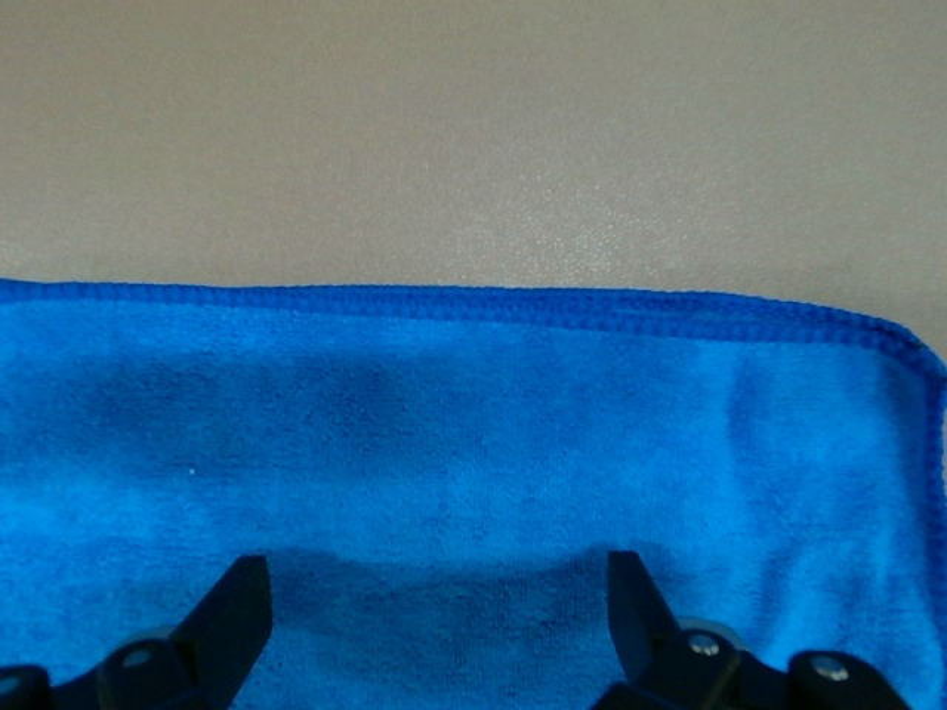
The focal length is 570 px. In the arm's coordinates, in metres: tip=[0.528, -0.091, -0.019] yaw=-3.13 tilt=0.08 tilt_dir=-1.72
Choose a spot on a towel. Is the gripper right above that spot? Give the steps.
Towel: at (435, 457)
Going straight down, the gripper lands at: (439, 565)
Error right in the picture ≈ 0.000 m
Error up in the picture ≈ 0.035 m
Picture right, in the arm's axes = (cos(yaw), sin(yaw)) = (cos(-3.13), sin(-3.13)) = (-1.000, -0.012)
Picture up, in the arm's axes = (-sin(yaw), cos(yaw)) = (0.012, -1.000)
Move = error right × picture right + error up × picture up = 0.000 × (-1.000, -0.012) + 0.035 × (0.012, -1.000) = (0.000, -0.035) m
New position = tip + move = (0.528, -0.091) + (0.000, -0.035) = (0.528, -0.126) m
Length of the move = √(0.000² + (-0.035)²) = 0.035 m
Lined up (within 0.02 m)? 0.035 ≥ 0.02, so no
